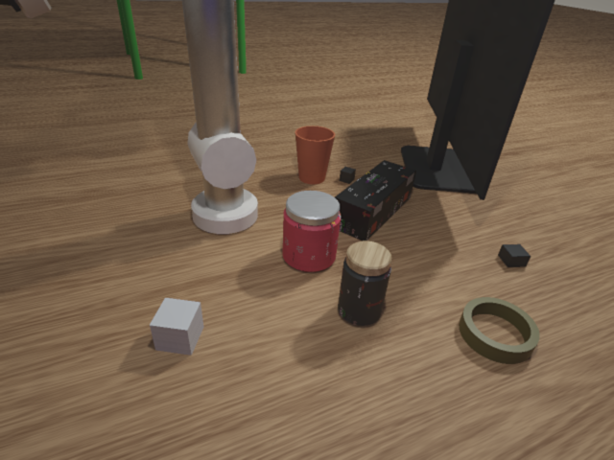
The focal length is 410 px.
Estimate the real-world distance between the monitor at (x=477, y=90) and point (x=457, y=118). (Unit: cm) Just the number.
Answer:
10.9
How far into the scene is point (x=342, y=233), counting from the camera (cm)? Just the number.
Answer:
74.2
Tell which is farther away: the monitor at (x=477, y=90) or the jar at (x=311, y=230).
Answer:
monitor
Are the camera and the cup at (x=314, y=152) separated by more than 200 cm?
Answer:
no
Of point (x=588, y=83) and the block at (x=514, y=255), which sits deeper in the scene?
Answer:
point (x=588, y=83)
